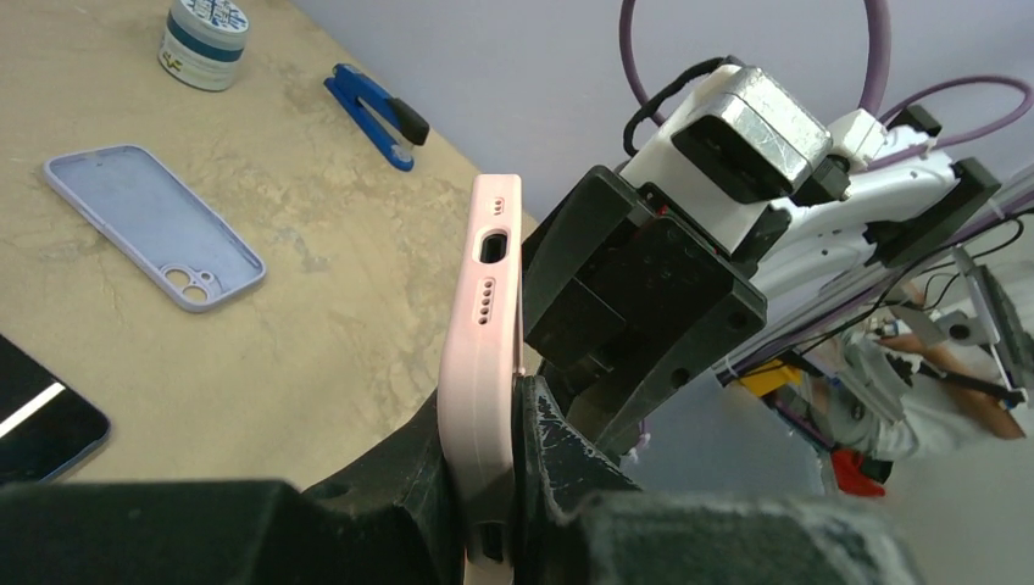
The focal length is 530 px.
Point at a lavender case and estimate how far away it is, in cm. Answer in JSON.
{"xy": [120, 188], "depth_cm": 39.5}
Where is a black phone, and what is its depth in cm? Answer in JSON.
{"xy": [55, 427], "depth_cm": 28.6}
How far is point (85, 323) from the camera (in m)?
0.332
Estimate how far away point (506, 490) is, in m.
0.090
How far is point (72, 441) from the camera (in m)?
0.286
